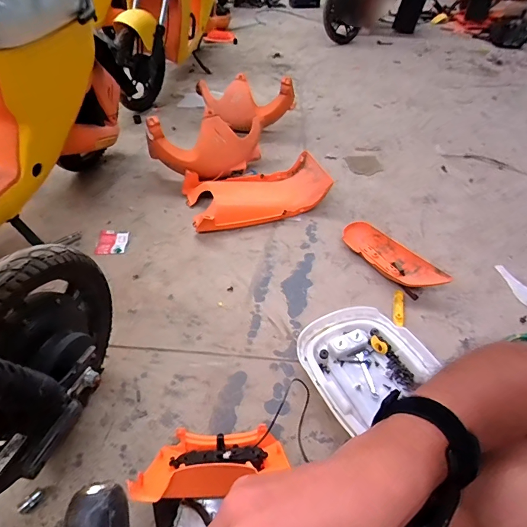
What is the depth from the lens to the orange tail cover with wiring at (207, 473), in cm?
62.9
